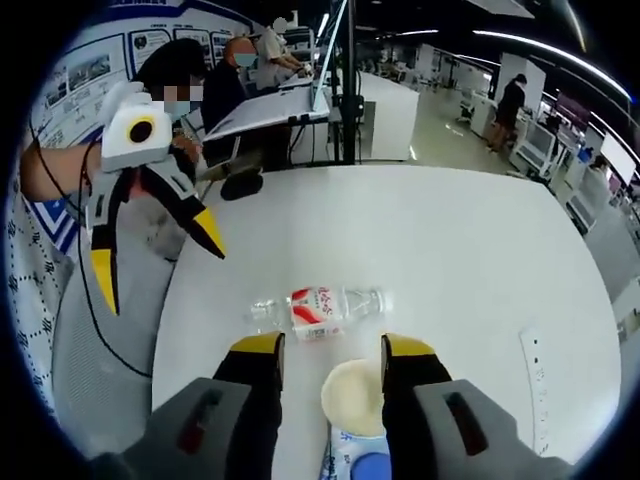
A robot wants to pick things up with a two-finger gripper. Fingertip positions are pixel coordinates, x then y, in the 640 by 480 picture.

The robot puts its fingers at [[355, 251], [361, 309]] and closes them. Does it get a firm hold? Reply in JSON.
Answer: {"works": false, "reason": "finger_hits_object"}

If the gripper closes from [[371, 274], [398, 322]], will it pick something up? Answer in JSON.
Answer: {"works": false, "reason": "slips"}

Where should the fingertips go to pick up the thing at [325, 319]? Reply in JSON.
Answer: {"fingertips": [[334, 283], [346, 346]]}

